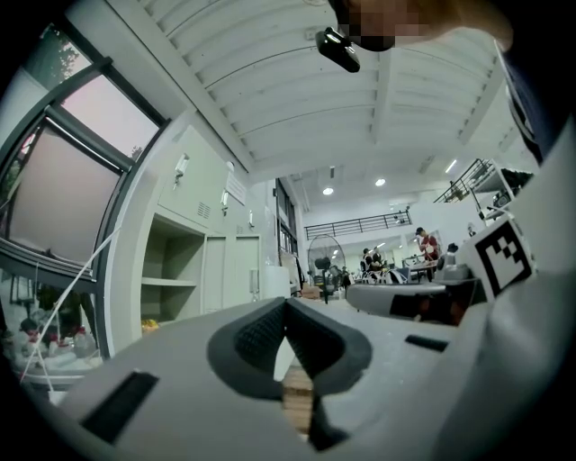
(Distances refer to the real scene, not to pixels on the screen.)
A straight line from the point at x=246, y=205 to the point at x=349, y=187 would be 591.4 cm long.
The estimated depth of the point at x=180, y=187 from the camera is 44.3 cm.
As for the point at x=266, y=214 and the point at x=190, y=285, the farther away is the point at x=266, y=214.
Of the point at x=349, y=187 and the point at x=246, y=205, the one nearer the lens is the point at x=246, y=205.
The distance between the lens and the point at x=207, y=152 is 59.7 cm.
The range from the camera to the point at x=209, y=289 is 48.9 cm.
